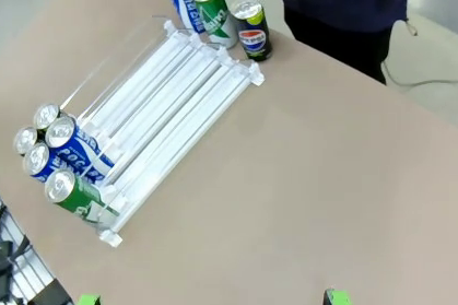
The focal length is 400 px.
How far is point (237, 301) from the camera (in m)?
0.540
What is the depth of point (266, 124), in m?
0.636
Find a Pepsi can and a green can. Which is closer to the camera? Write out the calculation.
Pepsi can: pixel (247, 10), depth ≈ 59.2 cm
Green can: pixel (67, 190), depth ≈ 51.7 cm
Depths: 51.7 < 59.2
Answer: green can
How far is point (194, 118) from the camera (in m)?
0.672
